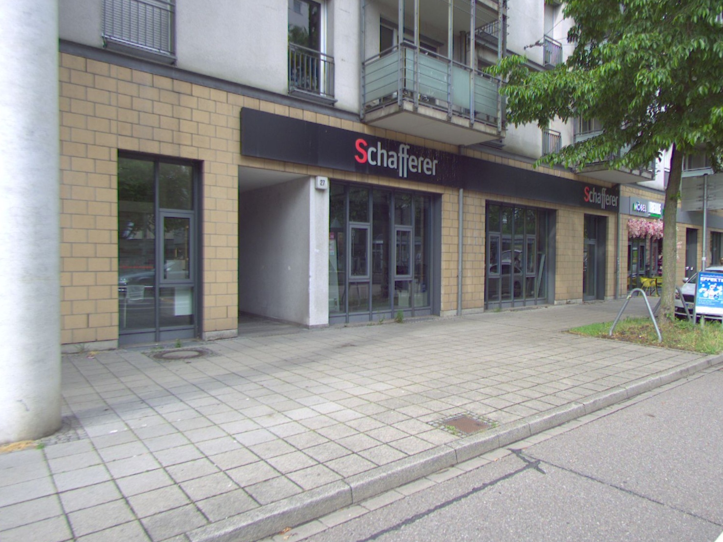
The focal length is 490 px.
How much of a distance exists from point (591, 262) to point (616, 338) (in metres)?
10.5

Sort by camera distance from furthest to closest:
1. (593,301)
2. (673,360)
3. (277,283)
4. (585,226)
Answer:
1. (585,226)
2. (593,301)
3. (277,283)
4. (673,360)

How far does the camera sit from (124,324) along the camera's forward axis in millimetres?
8119

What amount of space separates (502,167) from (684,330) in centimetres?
595

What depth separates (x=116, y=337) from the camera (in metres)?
8.01

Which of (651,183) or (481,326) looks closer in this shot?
(481,326)

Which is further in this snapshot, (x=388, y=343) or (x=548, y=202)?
(x=548, y=202)

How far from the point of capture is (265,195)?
447 inches

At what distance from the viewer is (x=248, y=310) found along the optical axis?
12149mm

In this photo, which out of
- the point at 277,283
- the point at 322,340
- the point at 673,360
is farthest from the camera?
the point at 277,283

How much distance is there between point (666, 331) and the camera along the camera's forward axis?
9312mm

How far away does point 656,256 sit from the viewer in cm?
2087

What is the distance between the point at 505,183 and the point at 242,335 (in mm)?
8126

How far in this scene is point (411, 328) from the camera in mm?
9855

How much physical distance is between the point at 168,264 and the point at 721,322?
39.4ft

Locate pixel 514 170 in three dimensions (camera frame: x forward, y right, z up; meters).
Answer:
(13.39, 4.27, 2.72)

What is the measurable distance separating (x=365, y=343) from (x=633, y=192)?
1503 cm

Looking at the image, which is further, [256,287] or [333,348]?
[256,287]

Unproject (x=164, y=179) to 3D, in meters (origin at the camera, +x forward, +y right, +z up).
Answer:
(10.69, -4.19, 1.89)

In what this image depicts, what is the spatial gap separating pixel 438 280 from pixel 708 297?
233 inches

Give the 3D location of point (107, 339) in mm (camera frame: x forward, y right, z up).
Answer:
(7623, -3827, -996)

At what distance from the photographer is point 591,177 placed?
53.4ft

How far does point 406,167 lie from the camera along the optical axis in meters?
10.9
